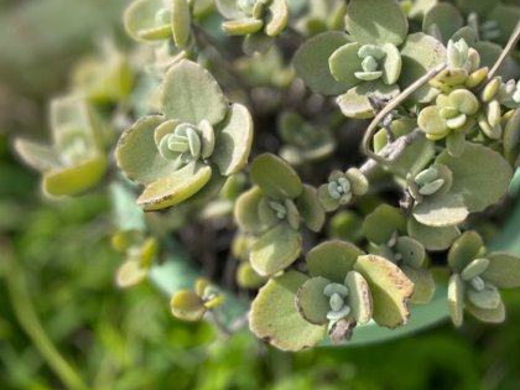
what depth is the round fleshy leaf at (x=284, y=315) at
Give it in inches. 26.0
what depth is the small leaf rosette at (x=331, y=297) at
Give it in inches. 25.9
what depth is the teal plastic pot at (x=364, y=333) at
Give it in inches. 29.4
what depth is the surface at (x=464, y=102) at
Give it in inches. 24.9
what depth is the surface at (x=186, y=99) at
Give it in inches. 26.2
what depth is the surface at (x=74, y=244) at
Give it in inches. 42.5
